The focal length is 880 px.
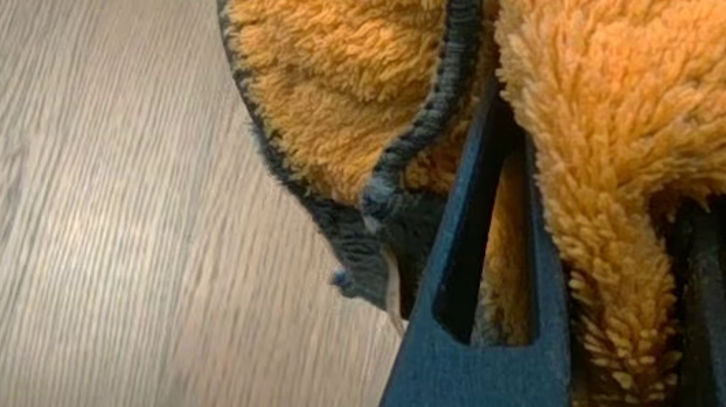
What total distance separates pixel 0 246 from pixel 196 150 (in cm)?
17.2

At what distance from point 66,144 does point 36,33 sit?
12.8 centimetres

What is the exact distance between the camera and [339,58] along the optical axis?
12.9 cm

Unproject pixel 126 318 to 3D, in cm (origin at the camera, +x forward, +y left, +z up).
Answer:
(76.5, 18.5, -8.9)

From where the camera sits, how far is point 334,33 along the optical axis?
5.08 inches

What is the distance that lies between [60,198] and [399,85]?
0.734m

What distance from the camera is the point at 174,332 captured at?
29.76 inches

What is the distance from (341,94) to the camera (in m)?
0.133

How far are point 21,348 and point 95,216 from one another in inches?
4.62

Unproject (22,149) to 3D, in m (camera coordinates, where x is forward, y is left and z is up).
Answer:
(0.835, 0.294, 0.052)

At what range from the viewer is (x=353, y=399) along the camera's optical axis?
2.359 feet

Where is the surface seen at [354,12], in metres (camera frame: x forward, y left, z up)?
(0.127, 0.001, 0.028)

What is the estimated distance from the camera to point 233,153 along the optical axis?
812 millimetres

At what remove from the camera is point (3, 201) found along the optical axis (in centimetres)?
81.8

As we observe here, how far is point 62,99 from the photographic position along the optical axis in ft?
2.798

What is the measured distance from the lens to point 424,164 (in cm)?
12.4
